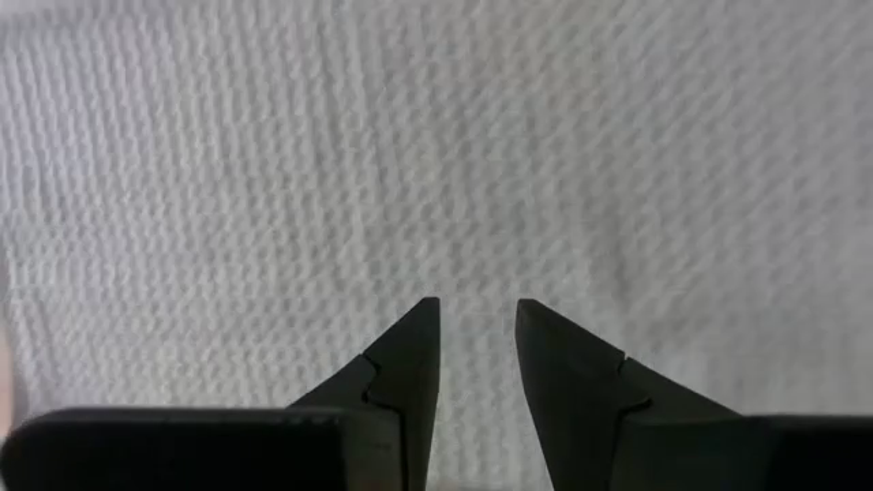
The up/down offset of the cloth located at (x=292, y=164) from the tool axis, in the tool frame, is 3 cm up.
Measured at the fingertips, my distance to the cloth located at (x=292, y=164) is 10 cm.
